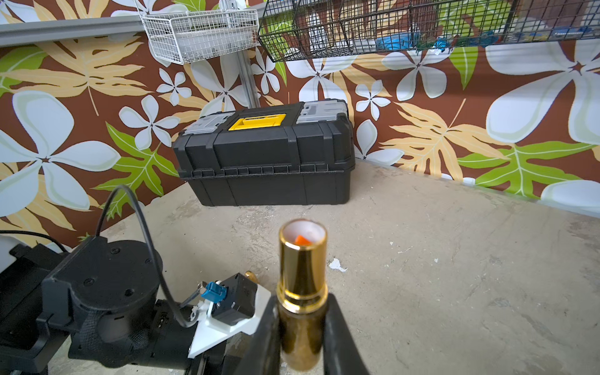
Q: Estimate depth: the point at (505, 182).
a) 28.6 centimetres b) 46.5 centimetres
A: b)
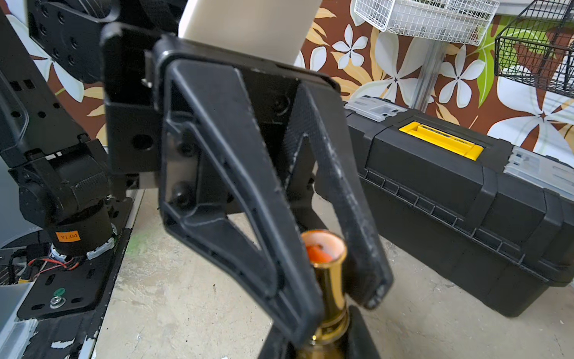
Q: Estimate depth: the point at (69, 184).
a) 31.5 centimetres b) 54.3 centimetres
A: a)
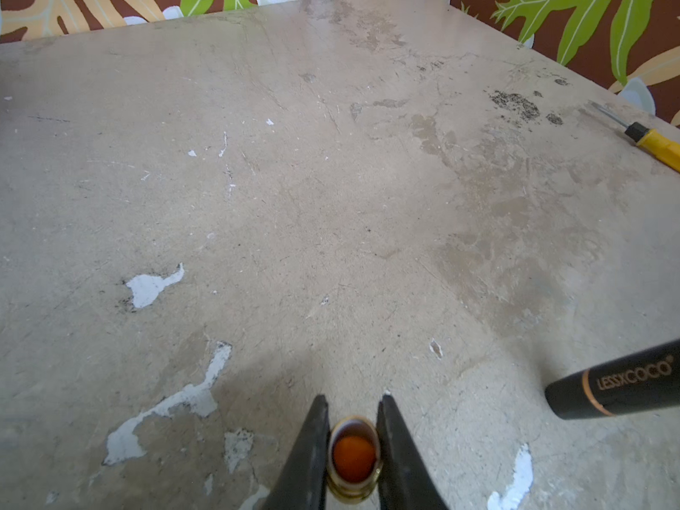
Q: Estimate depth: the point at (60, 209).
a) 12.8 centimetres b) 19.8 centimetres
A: b)
